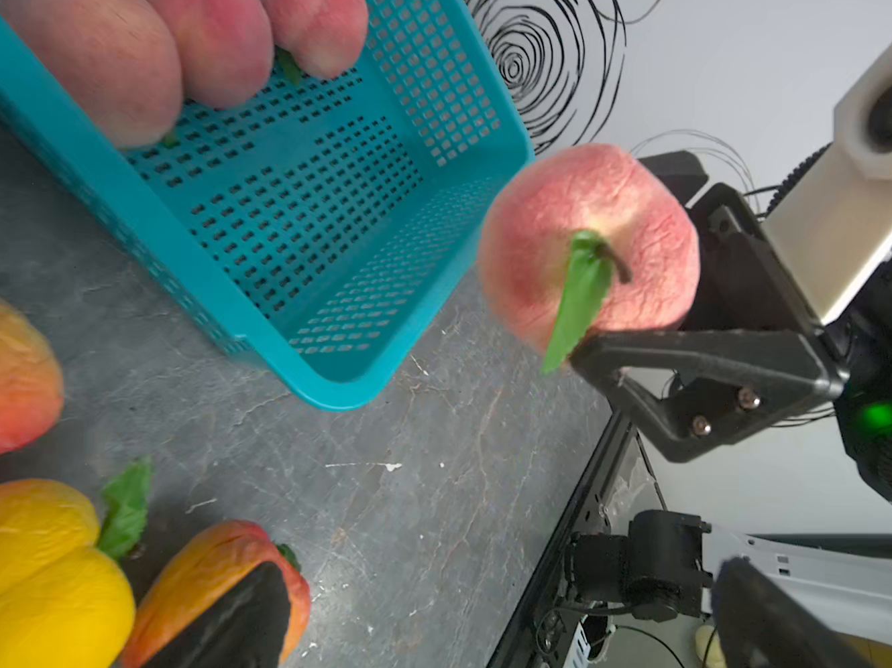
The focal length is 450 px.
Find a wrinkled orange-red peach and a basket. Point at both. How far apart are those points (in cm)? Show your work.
Wrinkled orange-red peach: pixel (585, 189), depth ≈ 14.4 cm
Basket: pixel (304, 220), depth ≈ 34.1 cm
Gap across the image ≈ 17.8 cm
Depth gap = 34.1 - 14.4 = 19.7 cm
Straight-line distance = sqrt(gap across the image^2 + depth gap^2) = sqrt(17.8^2 + 19.7^2) = 26.6 cm
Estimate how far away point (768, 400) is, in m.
0.157
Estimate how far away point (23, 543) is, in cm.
15.0
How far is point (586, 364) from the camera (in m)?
0.148
